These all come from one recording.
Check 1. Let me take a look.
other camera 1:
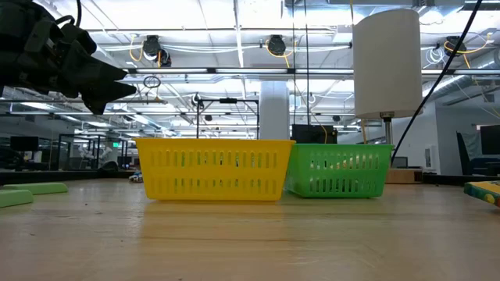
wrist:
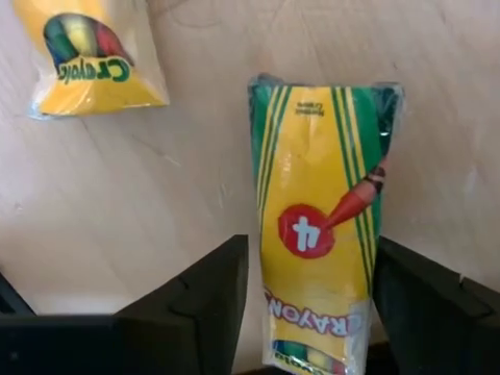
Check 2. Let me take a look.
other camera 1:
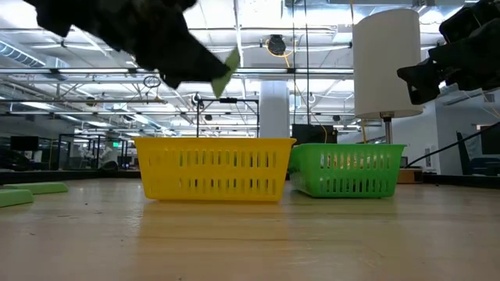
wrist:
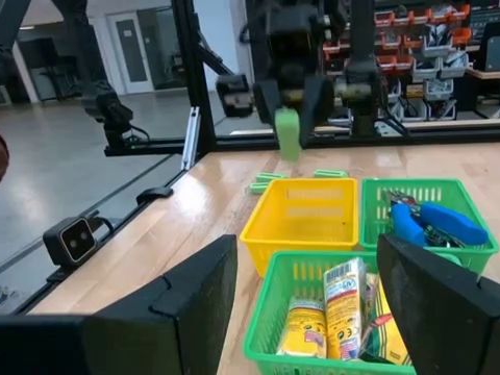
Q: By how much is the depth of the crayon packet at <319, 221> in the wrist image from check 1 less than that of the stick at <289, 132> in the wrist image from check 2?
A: 10.3 inches
